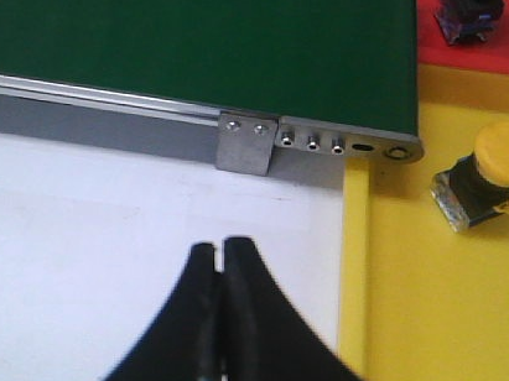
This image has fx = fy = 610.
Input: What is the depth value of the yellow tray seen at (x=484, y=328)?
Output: Around 13.8 inches.
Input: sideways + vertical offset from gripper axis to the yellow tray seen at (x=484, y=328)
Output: Shift 5.8 inches to the right and 6.4 inches down.
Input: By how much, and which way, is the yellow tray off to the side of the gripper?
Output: For the yellow tray: 5.8 inches to the right.
